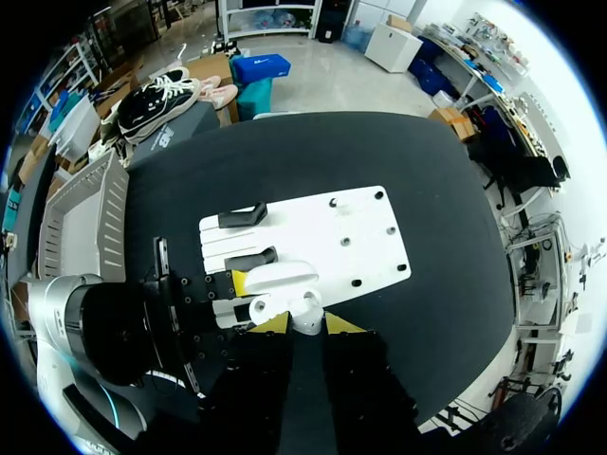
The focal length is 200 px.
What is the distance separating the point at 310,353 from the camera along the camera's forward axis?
250 millimetres

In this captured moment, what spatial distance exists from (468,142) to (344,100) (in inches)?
58.79

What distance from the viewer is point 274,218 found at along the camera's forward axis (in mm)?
279

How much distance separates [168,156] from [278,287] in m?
0.355

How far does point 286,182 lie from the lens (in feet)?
0.994

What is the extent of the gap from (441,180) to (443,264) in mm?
188

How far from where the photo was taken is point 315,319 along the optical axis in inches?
4.43

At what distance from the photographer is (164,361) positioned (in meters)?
0.101

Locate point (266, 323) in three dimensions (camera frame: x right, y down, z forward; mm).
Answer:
(-21, 44, 94)

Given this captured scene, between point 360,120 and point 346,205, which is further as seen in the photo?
point 360,120

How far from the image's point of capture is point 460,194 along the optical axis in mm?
358

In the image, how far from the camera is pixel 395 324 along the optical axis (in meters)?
0.274

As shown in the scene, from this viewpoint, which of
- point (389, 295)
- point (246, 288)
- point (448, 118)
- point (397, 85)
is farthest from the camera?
point (397, 85)

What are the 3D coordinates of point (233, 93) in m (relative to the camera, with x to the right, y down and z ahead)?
(-0.292, -0.573, 0.599)

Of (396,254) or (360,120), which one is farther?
(360,120)

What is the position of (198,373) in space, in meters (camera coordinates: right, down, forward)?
(-0.164, 0.203, 0.217)

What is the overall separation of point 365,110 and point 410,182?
146.7 centimetres

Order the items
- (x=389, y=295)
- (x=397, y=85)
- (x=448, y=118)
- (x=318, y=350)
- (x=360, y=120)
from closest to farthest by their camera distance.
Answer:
1. (x=318, y=350)
2. (x=389, y=295)
3. (x=360, y=120)
4. (x=448, y=118)
5. (x=397, y=85)

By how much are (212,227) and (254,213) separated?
0.233 ft

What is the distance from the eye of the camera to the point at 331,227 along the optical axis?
287 millimetres

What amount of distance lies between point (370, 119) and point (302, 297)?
41.2 cm

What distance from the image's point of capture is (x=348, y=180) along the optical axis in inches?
12.54

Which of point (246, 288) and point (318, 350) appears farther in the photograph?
point (318, 350)
